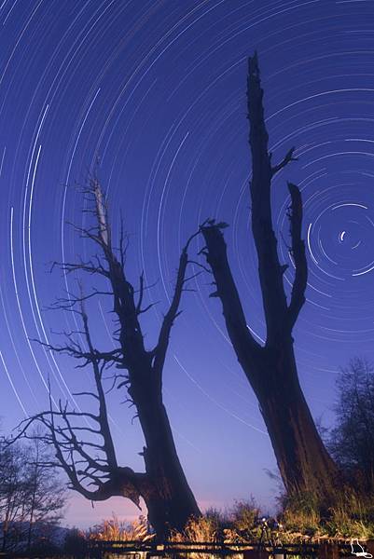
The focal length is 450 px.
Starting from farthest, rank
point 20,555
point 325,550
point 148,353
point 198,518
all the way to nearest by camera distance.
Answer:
point 148,353
point 198,518
point 20,555
point 325,550

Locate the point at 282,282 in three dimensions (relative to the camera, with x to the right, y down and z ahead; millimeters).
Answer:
(2715, 93, 12883)

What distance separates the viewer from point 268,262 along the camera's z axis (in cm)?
1313

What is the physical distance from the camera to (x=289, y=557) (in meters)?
6.46

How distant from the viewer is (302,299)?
1212 centimetres

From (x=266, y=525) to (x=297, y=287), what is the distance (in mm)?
6099

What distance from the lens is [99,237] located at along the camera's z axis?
1577cm

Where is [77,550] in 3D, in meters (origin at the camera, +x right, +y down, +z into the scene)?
(-1.79, 4.45, 7.41)

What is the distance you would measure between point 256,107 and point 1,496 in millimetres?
29462

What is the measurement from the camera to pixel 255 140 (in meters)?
14.9

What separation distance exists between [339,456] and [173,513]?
19977 mm

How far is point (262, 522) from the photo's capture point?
325 inches

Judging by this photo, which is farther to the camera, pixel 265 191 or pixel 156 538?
pixel 265 191

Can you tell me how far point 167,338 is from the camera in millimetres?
13625

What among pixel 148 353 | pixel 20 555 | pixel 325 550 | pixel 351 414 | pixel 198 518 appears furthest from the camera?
pixel 351 414

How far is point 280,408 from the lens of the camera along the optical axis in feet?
35.8

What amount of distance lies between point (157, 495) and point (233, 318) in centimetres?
506

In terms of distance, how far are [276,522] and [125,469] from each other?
501cm

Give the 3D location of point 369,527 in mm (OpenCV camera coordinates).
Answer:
(2643, 3594, 6527)

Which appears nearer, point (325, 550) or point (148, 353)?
point (325, 550)

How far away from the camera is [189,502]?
37.6 ft

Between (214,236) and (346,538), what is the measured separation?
9061 mm

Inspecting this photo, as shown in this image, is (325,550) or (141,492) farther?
(141,492)
